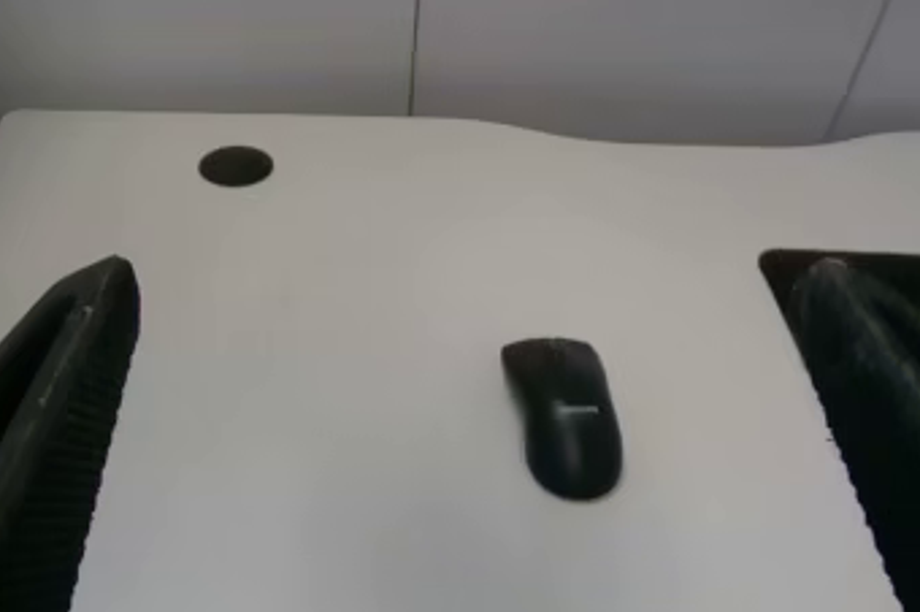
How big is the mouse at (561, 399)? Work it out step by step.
True span ≈ 10.0 cm
Opposite edges: (547, 340), (587, 500)
Span in the image = √((587 − 547)² + (500 − 340)²) = 165 px
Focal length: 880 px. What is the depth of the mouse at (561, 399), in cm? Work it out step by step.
Distance from the camera = focal length × true span / span in the image = 880 × 10.0 / 165 = 53.3 cm
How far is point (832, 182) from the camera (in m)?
0.73
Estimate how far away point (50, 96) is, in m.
0.77
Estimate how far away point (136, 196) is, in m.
0.66
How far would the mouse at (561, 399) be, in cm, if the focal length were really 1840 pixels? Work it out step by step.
Distance from the camera = focal length × true span / span in the image = 1840 × 10.0 / 165 = 111.5 cm
